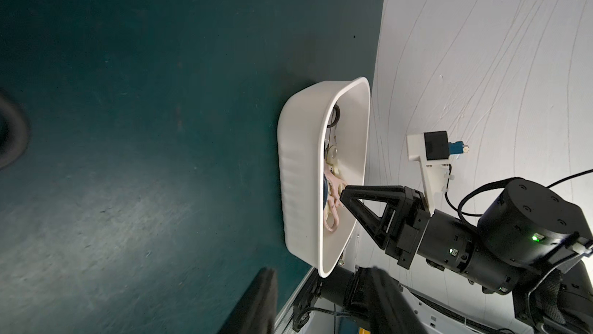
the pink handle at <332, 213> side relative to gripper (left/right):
Right.
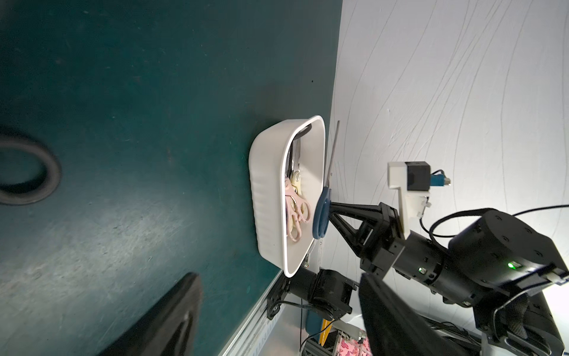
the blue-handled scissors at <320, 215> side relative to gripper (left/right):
Right.
